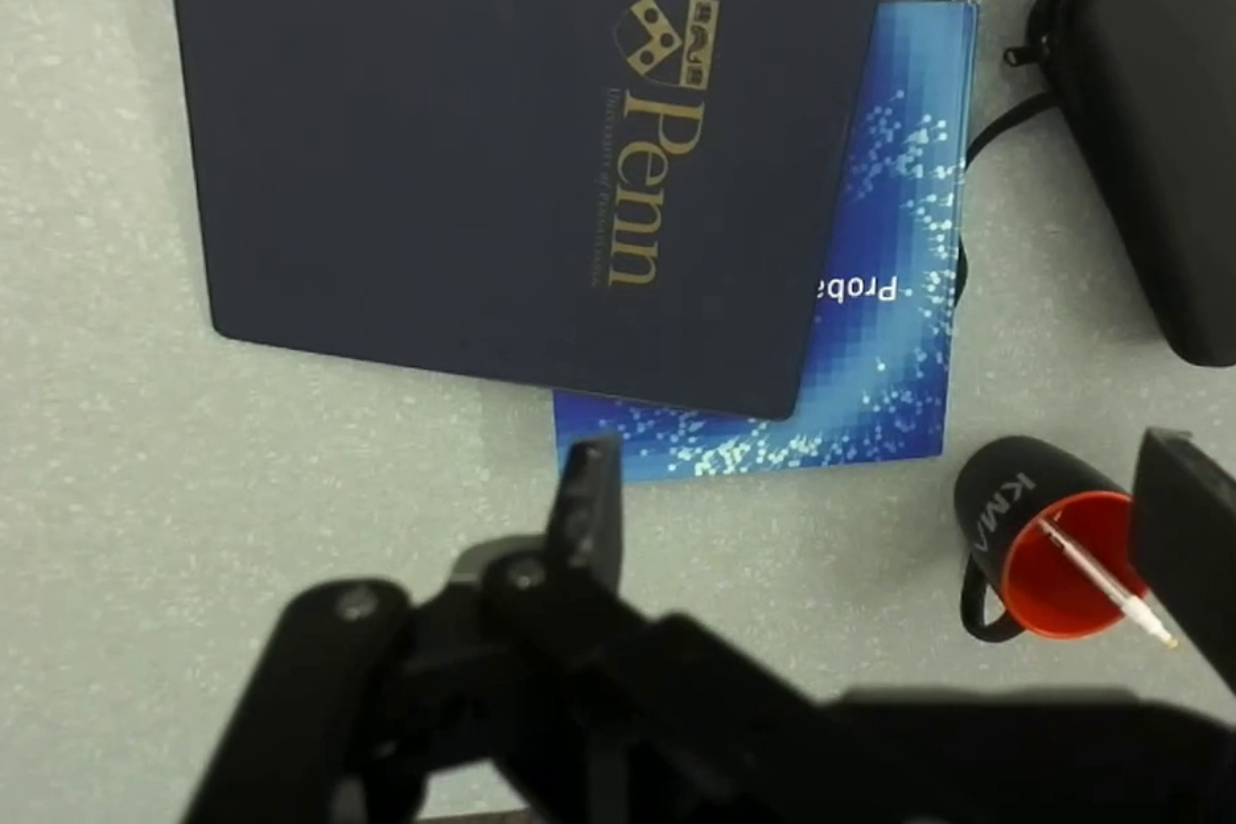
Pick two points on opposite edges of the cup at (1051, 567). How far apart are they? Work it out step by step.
True size ≈ 10.6 cm
Edge pixels: (1044, 442), (1055, 638)
Apparent size = sqrt((1055 - 1044)^2 + (638 - 442)^2) = 196 px
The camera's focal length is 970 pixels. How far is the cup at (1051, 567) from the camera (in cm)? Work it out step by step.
Distance from the camera = focal length * true size / apparent size = 970 * 10.6 / 196 = 52.5 cm
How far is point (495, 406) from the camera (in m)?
0.527
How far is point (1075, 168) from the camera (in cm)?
51.9
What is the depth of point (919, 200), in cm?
47.8
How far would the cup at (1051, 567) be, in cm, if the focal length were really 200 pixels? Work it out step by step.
Distance from the camera = focal length * true size / apparent size = 200 * 10.6 / 196 = 10.8 cm
